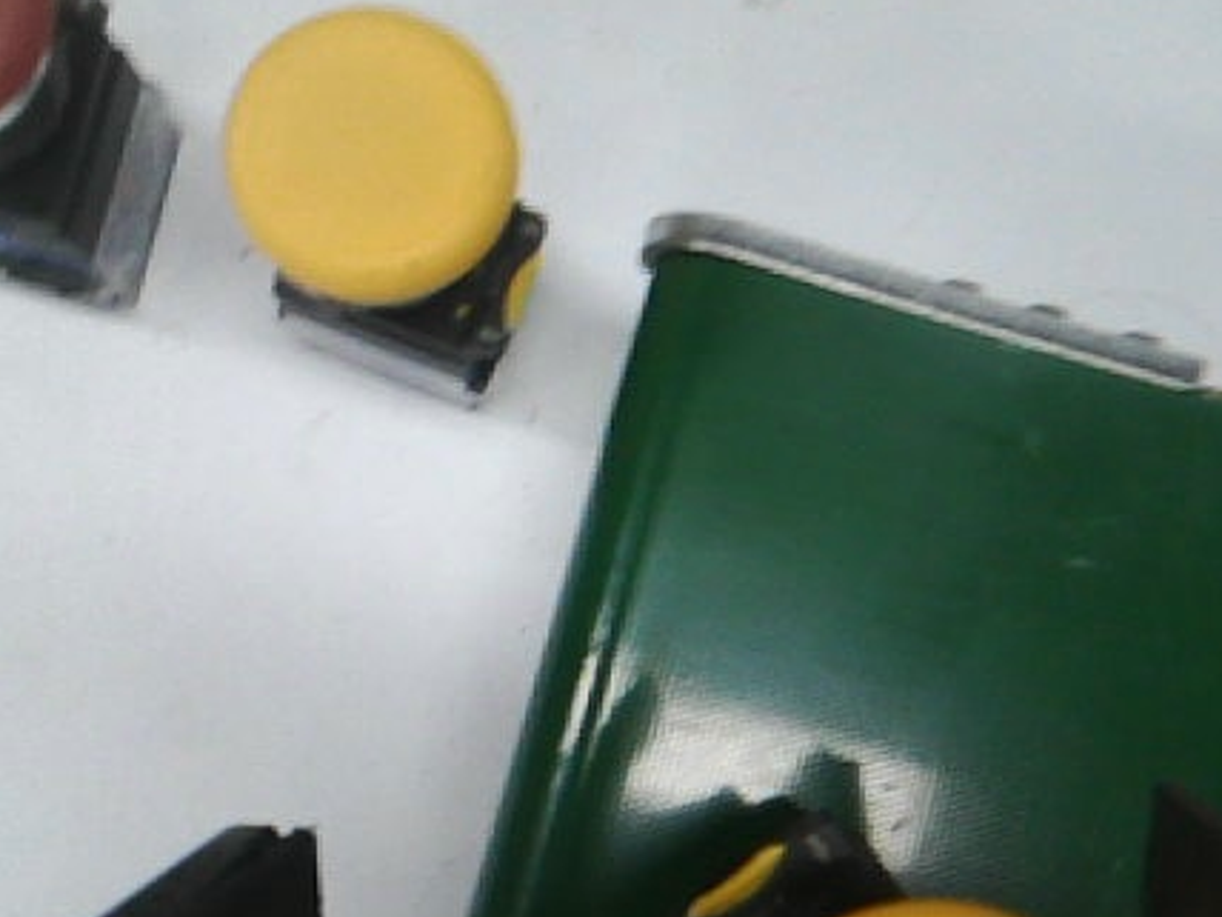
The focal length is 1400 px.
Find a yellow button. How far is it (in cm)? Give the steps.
Location: (369, 124)
Edge pixels: (226, 157), (518, 157)
Span in pixels = 518 − 226 = 292 px
Real span ≈ 3.7 cm
Depth = focal length × real span / span in pixels = 1400 × 3.7 / 292 = 17.7 cm
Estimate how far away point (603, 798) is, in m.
0.187
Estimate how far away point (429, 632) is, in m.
0.255
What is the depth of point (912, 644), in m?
0.193
